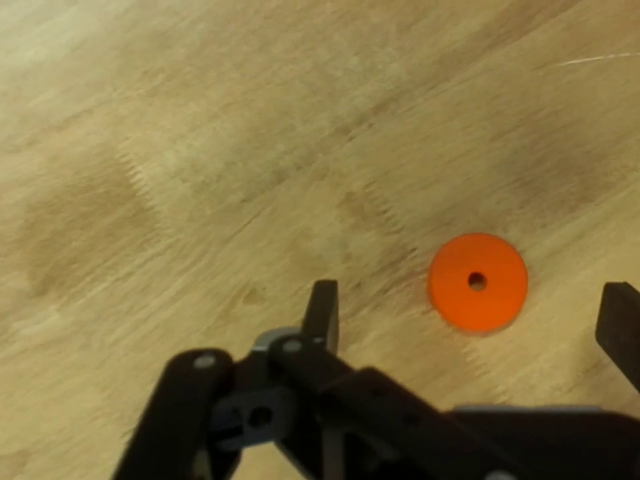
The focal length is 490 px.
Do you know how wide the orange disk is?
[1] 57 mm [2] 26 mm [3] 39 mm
[3] 39 mm
